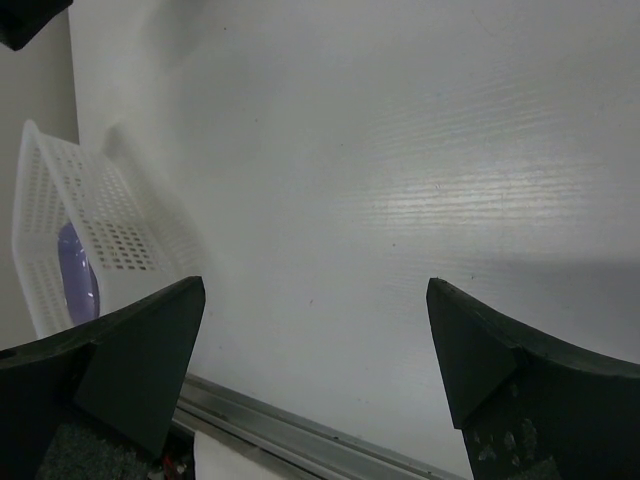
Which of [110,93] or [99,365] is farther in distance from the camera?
[110,93]

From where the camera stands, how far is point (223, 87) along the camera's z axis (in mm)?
403

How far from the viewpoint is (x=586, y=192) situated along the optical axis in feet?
0.66

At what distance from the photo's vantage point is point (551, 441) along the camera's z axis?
0.220ft

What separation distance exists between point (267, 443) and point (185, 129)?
36.1 centimetres

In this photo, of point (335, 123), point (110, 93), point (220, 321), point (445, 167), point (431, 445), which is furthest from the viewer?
point (110, 93)

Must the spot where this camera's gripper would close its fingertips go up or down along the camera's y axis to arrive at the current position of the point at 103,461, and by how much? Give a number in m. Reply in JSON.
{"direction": "down", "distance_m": 0.030}

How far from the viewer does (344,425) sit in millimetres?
325

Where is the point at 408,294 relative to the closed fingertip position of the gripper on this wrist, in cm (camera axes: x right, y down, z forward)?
(6.2, 2.1, 12.7)

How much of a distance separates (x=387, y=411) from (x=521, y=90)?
23.6 centimetres

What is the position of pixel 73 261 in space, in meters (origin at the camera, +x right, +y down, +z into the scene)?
(-0.331, 0.032, 0.503)

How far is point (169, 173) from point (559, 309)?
0.44 metres

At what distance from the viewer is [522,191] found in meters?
0.22

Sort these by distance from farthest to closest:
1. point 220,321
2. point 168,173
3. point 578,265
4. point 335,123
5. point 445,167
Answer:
point 168,173, point 220,321, point 335,123, point 445,167, point 578,265

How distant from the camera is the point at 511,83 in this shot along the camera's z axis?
0.22 m

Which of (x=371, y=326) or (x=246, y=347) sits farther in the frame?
(x=246, y=347)

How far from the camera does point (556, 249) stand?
0.697ft

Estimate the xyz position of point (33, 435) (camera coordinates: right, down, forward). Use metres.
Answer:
(-0.050, 0.033, 0.065)

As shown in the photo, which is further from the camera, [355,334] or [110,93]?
[110,93]

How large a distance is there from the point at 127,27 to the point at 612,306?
0.64 m

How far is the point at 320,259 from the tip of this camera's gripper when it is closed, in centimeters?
18.0

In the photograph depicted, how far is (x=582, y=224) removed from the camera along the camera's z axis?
0.669 feet

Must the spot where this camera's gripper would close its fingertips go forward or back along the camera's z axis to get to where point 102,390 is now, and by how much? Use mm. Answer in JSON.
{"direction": "back", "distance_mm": 65}

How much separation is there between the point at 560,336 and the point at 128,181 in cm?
56.3

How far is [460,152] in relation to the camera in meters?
0.24

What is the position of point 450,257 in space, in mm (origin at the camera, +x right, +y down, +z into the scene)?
(79, 13, 253)

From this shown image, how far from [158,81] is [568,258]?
0.49 metres
